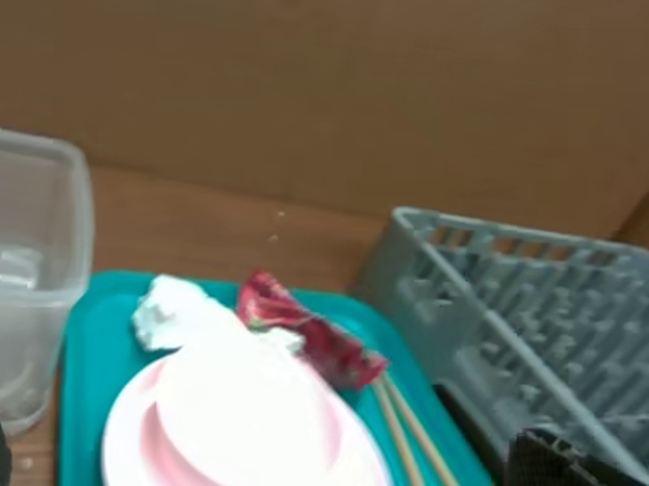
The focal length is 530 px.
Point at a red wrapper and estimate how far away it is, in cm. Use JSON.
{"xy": [347, 364], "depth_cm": 41.4}
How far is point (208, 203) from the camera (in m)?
0.630
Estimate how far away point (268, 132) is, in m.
0.642
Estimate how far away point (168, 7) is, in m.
0.530
